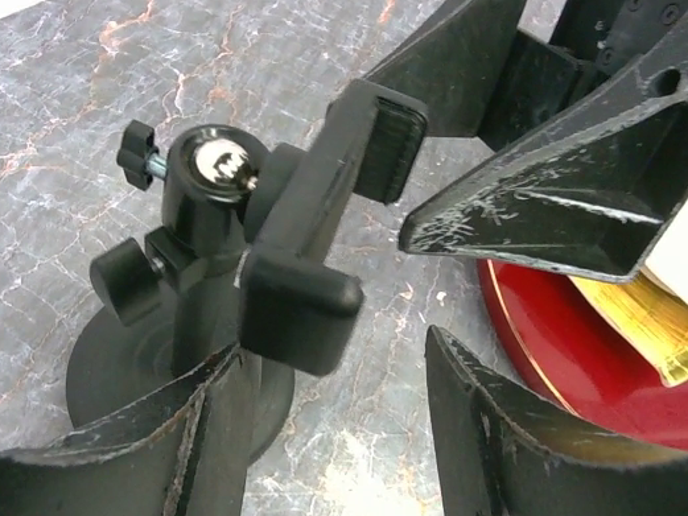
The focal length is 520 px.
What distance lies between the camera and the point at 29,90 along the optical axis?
1.090 feet

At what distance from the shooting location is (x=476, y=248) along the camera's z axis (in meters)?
0.162

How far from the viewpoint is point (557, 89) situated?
200 mm

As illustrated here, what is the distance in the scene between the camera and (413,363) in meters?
0.315

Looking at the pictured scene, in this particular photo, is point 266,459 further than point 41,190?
No

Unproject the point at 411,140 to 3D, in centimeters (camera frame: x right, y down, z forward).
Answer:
(1.9, -3.2, 14.4)

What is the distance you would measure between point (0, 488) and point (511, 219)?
14.4cm

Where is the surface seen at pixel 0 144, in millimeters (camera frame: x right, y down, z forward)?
(-203, -67, 307)

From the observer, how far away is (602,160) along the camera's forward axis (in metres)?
0.154

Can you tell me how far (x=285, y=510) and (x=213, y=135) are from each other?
19.9cm

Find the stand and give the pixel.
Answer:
(204, 288)

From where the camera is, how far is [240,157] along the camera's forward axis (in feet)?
0.426

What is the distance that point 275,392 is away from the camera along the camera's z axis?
0.893ft

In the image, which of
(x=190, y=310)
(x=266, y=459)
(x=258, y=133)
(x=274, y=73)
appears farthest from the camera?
(x=274, y=73)

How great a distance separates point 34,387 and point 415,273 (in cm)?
22.8

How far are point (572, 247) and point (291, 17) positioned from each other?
358mm

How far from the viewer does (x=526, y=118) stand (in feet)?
0.711

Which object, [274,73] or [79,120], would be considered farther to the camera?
[274,73]
